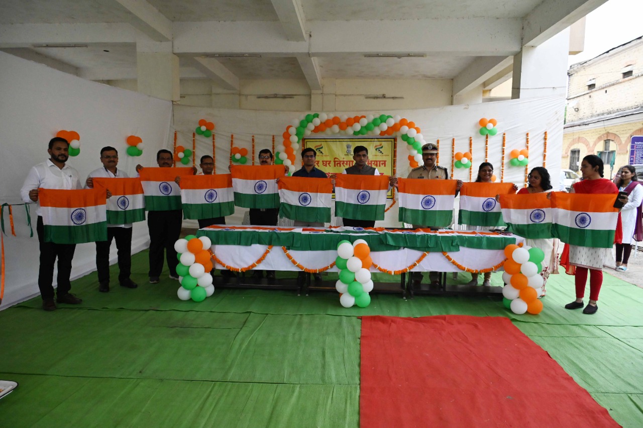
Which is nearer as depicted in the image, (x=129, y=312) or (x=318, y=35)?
(x=129, y=312)

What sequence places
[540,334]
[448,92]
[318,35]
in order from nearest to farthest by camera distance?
1. [540,334]
2. [318,35]
3. [448,92]

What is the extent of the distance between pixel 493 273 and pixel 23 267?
19.6 feet

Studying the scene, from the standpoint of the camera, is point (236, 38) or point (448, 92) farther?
point (448, 92)

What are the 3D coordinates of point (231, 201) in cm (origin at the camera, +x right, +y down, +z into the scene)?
(-117, -16, 468)

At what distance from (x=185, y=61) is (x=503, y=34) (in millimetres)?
6211

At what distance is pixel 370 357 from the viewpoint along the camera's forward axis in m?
2.72

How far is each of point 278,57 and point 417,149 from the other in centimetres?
366

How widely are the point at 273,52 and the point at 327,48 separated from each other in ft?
3.22

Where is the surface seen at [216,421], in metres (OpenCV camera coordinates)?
(-0.60, 1.18, 2.05)

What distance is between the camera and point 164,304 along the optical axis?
12.4ft

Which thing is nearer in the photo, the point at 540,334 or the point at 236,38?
the point at 540,334

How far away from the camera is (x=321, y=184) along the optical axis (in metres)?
4.39

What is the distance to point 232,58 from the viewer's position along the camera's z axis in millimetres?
7984

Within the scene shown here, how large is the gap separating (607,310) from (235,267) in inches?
157

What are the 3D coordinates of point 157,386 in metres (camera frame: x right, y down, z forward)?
(-1.07, 1.13, 2.36)

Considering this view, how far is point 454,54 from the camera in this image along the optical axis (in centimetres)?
638

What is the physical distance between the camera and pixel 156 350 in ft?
9.22

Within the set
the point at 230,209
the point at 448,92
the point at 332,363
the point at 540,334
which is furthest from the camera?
the point at 448,92

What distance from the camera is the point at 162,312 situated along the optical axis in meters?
3.58

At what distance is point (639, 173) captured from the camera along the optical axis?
7.43 metres

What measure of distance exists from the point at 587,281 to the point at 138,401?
5.45 m

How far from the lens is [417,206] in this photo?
432cm
